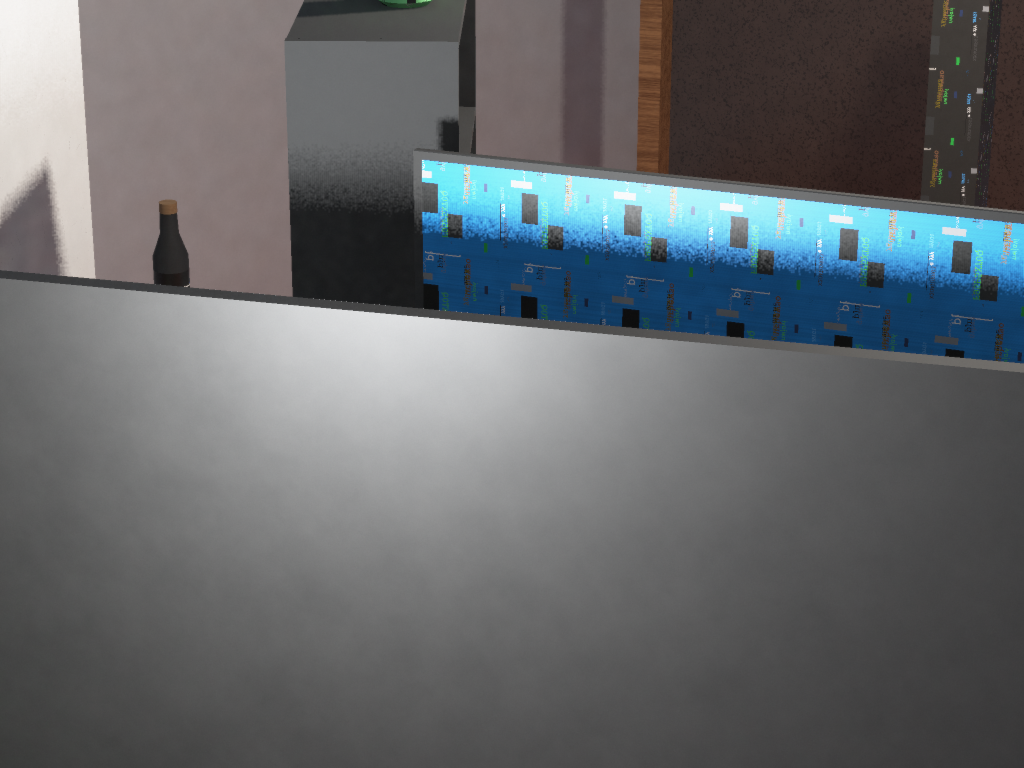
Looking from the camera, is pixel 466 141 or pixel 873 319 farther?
pixel 466 141

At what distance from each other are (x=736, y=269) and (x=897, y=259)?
5.86 inches

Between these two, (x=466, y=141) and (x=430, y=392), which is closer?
(x=430, y=392)

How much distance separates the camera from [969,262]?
209.7 centimetres

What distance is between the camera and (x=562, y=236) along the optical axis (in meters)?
2.229

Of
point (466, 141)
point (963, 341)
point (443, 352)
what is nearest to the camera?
point (443, 352)

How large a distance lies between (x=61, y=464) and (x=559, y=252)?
0.502m

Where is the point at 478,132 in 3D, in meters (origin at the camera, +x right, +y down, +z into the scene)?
(-0.088, -0.663, 6.317)

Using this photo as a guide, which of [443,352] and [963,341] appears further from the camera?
[963,341]

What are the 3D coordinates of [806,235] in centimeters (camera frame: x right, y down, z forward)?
(26.3, -13.3, 214.3)

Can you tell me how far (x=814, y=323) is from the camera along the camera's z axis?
7.115ft

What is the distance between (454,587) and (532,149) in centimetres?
456.1

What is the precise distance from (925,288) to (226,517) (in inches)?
25.42

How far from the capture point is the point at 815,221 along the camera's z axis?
2136 mm

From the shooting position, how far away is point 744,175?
6748 mm

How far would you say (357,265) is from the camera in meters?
2.399

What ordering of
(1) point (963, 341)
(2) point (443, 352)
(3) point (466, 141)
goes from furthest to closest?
(3) point (466, 141) → (1) point (963, 341) → (2) point (443, 352)

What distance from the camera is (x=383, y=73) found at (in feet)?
7.638

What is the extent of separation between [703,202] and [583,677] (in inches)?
17.85

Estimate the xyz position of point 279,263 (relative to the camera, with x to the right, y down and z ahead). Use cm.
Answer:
(-57.0, -29.5, 587.2)

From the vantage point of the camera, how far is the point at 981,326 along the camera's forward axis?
2113 millimetres

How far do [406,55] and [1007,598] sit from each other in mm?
817

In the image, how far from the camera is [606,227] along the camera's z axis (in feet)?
7.252
